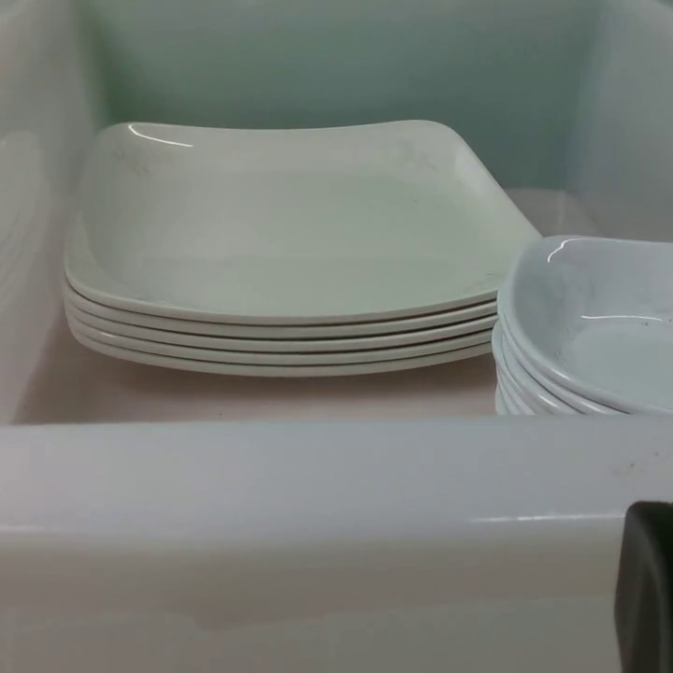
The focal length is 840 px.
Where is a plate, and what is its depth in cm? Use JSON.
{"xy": [350, 222], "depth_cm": 46.8}
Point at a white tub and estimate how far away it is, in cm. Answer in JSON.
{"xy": [305, 543], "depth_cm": 12.5}
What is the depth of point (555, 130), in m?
0.575
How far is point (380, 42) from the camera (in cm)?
53.1
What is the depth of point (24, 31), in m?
0.393
